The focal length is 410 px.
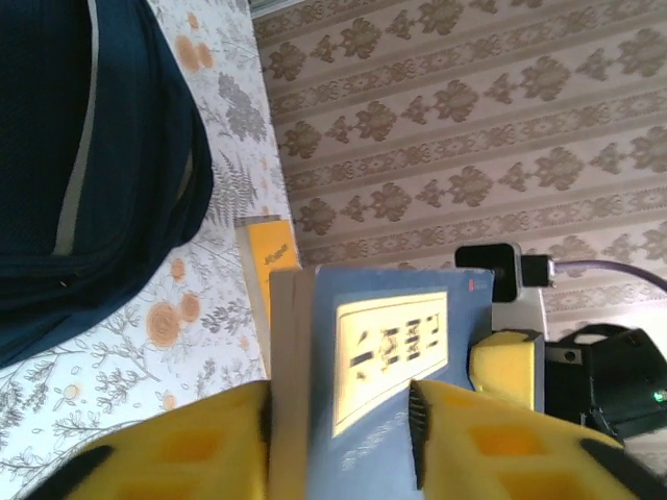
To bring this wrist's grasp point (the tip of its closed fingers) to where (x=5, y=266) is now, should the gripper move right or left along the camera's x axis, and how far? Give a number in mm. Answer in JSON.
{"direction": "left", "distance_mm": 147}

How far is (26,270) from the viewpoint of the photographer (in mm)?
184

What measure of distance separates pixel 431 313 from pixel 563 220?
592 millimetres

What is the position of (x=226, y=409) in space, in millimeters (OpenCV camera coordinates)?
(-21, 30, 75)

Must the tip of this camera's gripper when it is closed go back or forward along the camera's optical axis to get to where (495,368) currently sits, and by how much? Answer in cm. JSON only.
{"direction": "forward", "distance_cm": 10.2}

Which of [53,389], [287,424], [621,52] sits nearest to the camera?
[287,424]

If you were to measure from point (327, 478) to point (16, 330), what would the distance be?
189mm

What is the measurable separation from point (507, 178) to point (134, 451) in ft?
2.247

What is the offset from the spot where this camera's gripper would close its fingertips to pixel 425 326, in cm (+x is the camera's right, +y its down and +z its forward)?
(3.0, -0.7, 5.4)

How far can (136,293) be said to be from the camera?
0.273 metres

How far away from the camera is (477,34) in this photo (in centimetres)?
64.0

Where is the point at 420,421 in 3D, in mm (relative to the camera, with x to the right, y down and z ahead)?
(18, 37, 89)

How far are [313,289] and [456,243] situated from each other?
0.641 m

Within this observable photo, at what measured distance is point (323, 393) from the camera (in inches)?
3.41

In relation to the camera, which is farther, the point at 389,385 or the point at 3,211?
the point at 3,211

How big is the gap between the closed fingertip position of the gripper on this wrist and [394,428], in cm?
3.9

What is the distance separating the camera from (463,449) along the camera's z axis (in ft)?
0.204

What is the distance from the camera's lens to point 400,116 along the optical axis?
2.251 feet

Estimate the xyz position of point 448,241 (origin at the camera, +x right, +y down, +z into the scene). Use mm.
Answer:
(190, -16, 692)

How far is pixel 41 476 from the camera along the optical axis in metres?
0.236

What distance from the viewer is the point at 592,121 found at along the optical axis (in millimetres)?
615

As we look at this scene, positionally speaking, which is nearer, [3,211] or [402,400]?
[402,400]

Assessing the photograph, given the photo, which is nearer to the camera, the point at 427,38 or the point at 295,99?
the point at 427,38

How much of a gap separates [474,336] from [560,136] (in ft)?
1.815

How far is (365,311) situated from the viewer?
0.107 meters

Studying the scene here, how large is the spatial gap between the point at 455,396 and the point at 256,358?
0.443m

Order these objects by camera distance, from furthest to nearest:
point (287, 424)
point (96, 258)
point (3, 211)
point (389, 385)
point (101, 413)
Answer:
point (101, 413) → point (96, 258) → point (3, 211) → point (389, 385) → point (287, 424)
